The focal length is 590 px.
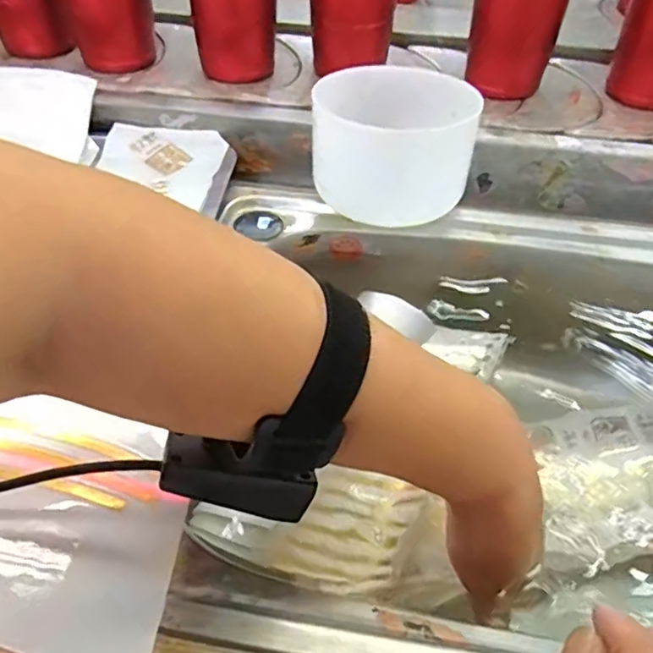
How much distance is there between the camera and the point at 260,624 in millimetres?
245

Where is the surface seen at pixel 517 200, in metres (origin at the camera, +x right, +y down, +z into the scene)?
(0.172, -0.114, 0.535)

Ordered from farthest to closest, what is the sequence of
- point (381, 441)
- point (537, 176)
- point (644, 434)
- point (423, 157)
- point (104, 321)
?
point (537, 176) > point (644, 434) > point (423, 157) > point (381, 441) > point (104, 321)

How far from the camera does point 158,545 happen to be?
0.862 feet

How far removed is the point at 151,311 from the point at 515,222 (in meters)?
0.358

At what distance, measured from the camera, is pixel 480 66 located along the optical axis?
22.86 inches

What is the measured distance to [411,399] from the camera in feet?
0.762

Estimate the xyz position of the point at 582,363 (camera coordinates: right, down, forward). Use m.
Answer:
(0.211, 0.030, 0.489)

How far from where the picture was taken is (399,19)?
0.684m

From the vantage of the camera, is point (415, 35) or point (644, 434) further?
point (415, 35)

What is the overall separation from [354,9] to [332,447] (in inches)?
18.03

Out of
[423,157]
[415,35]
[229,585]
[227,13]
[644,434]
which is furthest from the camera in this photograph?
[415,35]

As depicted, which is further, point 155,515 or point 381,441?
point 155,515

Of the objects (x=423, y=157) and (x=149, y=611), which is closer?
(x=149, y=611)

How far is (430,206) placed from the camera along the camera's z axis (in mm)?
435

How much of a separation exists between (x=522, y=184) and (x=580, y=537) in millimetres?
298

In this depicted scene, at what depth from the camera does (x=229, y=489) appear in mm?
272

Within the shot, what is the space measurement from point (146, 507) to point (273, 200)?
28.6 centimetres

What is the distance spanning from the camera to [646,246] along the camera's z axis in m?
0.457

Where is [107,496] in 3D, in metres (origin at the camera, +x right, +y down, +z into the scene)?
(-0.105, 0.081, 0.283)

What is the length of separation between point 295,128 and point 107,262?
15.08 inches

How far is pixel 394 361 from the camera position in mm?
233

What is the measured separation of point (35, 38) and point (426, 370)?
0.606m
